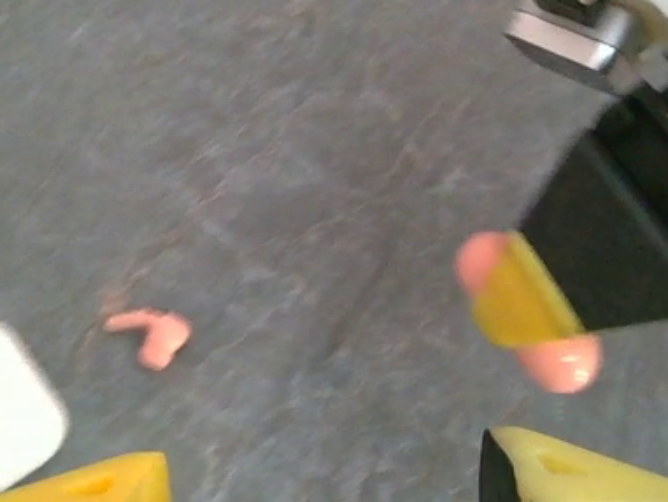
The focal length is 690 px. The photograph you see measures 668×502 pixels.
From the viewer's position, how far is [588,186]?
19.5 centimetres

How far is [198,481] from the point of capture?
25.9 centimetres

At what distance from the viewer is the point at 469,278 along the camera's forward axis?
0.780ft

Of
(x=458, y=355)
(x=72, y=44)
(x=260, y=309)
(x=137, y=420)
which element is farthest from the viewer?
(x=72, y=44)

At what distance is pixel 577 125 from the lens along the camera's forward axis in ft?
1.539

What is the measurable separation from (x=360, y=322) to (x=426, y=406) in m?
0.047

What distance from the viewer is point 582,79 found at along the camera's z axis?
24.4cm

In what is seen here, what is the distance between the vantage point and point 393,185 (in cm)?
37.8

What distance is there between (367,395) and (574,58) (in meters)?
0.160

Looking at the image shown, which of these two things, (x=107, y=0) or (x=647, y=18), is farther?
(x=107, y=0)

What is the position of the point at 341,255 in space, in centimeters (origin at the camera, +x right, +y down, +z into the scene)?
(0.3, 0.2, 34.0)

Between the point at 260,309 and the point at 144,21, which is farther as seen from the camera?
the point at 144,21

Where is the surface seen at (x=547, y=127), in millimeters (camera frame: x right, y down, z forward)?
(142, -82, 457)

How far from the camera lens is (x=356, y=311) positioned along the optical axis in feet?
1.064

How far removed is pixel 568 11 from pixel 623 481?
186 mm

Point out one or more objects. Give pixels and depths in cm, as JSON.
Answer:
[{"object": "coral-pink earbud", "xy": [151, 336], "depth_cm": 27.2}]

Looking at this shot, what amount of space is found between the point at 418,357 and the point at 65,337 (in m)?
0.154

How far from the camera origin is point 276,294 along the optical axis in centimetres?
31.5
